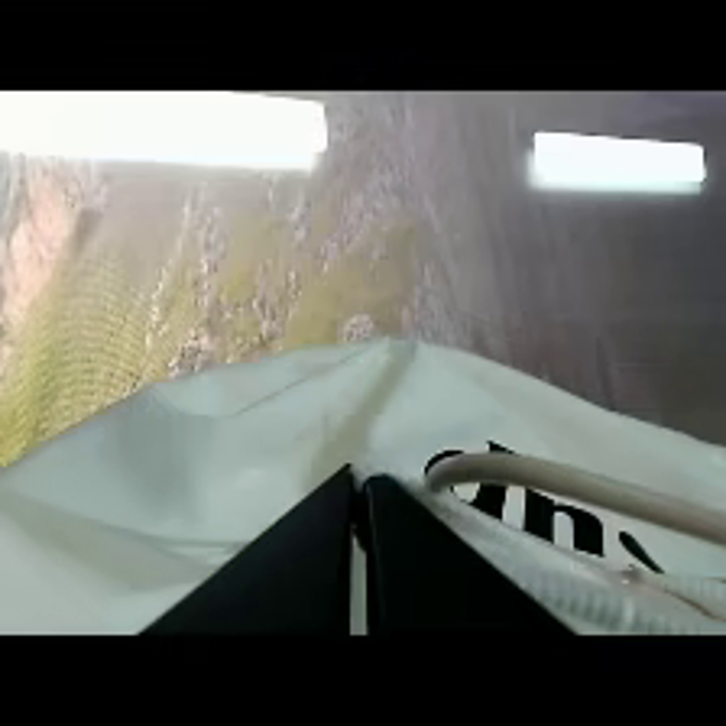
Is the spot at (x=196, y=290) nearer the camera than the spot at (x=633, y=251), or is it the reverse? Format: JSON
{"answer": "spot at (x=196, y=290)"}
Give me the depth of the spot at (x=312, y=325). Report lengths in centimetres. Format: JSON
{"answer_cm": 37.0}
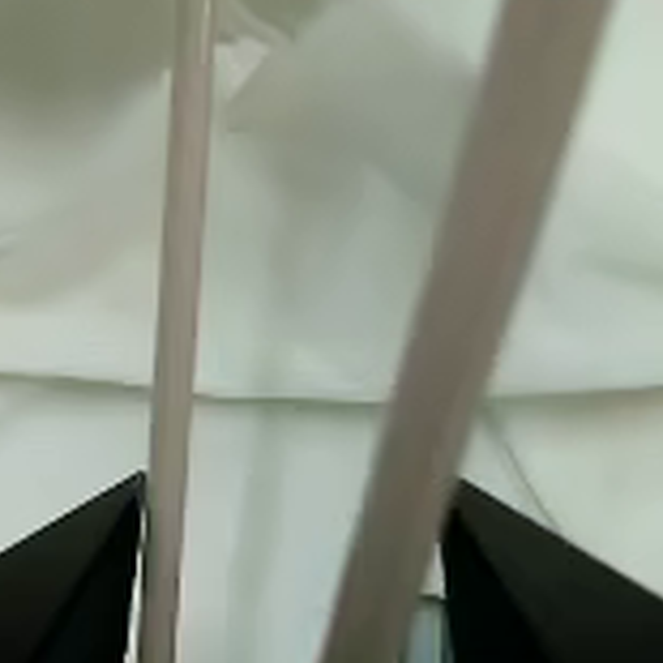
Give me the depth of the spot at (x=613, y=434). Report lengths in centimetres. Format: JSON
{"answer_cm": 33.5}
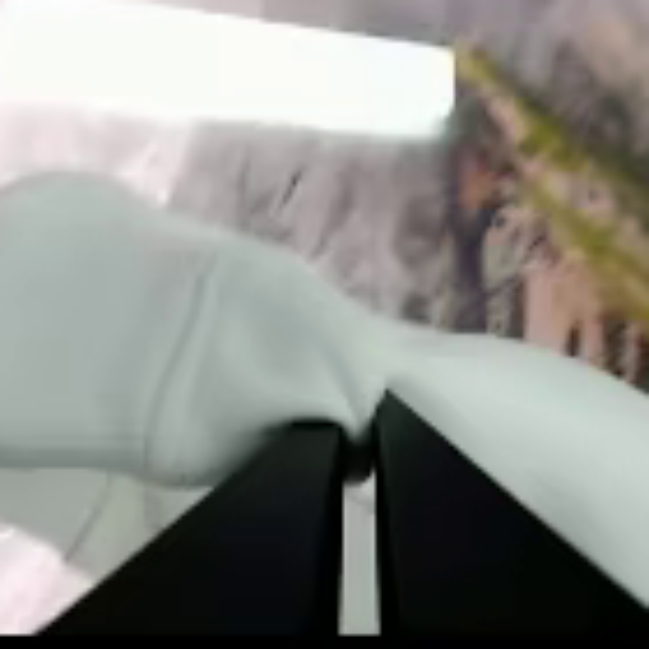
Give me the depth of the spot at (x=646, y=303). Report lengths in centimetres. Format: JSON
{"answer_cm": 53.0}
